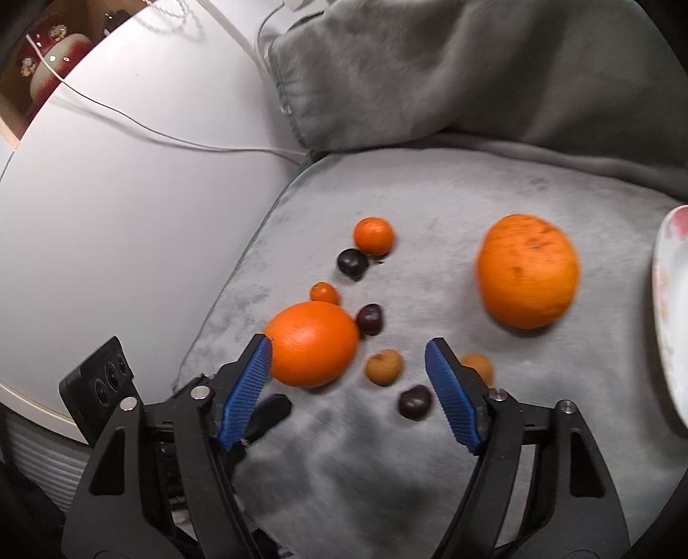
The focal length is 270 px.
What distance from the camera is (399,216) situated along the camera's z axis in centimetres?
25.0

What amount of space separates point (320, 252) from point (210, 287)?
0.605ft

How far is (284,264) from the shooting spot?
0.989 feet

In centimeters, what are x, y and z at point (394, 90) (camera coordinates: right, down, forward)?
(5.1, -18.8, 22.6)

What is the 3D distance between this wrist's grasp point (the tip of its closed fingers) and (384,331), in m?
0.080

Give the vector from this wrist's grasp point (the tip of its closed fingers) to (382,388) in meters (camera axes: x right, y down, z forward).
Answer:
(0.025, 0.048, 0.049)

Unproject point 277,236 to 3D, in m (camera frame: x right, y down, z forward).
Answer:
(-0.089, -0.045, 0.336)

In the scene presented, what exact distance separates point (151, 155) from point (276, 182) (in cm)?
19.6

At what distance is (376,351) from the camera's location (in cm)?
19.8

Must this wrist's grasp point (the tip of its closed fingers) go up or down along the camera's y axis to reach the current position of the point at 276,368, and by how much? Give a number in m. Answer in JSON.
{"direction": "down", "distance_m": 0.029}

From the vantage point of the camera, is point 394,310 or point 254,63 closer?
point 394,310

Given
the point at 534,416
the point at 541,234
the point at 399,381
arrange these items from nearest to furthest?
the point at 534,416
the point at 541,234
the point at 399,381

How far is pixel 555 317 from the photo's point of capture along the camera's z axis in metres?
0.116

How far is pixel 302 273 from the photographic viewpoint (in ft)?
0.916

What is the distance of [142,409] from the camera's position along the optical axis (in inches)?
2.43

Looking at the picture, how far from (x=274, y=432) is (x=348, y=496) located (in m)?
0.089

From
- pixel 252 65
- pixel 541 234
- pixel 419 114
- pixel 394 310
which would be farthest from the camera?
pixel 252 65

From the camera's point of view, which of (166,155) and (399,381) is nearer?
(399,381)

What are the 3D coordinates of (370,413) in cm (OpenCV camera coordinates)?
(1.7, 10.3, 17.2)

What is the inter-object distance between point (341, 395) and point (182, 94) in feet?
1.263

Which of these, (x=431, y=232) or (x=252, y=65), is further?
(x=252, y=65)

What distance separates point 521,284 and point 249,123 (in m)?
0.376

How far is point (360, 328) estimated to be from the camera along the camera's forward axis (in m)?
0.205

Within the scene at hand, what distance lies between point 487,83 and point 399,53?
0.285ft

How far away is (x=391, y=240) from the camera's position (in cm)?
22.8

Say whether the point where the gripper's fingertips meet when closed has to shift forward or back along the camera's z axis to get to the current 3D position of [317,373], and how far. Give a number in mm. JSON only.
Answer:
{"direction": "forward", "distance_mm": 39}

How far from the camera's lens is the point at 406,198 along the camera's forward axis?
257 mm
